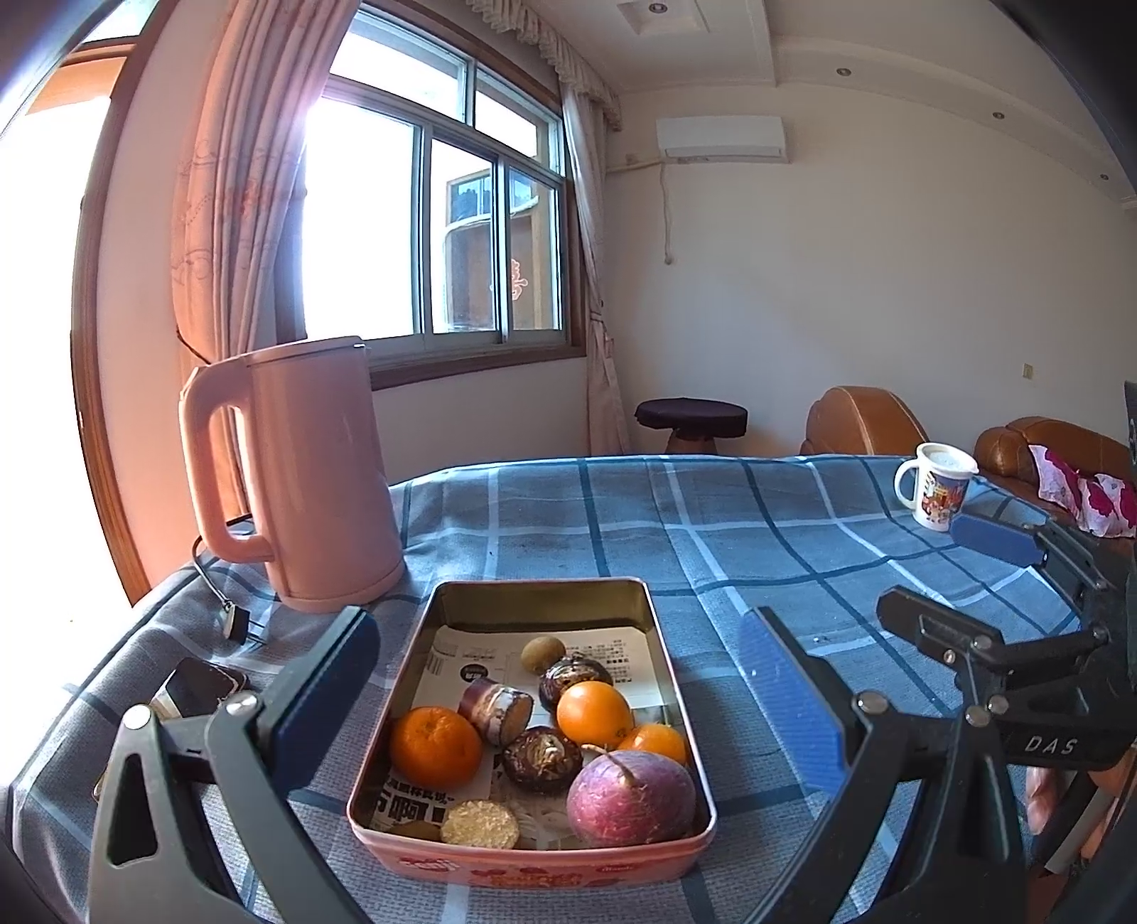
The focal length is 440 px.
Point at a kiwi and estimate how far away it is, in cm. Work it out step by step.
Pixel: (542, 652)
Endpoints: (523, 667), (559, 638)
Apparent size = sqrt((559 - 523)^2 + (667 - 638)^2) = 46 px
Actual size ≈ 3.0 cm
Distance = focal length * actual size / apparent size = 440 * 3.0 / 46 = 28.7 cm
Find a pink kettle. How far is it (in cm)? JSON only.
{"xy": [299, 477], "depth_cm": 30.5}
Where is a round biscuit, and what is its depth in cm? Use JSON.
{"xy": [480, 825], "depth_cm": 13.9}
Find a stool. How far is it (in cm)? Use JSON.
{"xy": [691, 420], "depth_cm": 206.4}
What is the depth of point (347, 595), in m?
0.338
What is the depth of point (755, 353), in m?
2.276
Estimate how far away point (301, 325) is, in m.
0.951
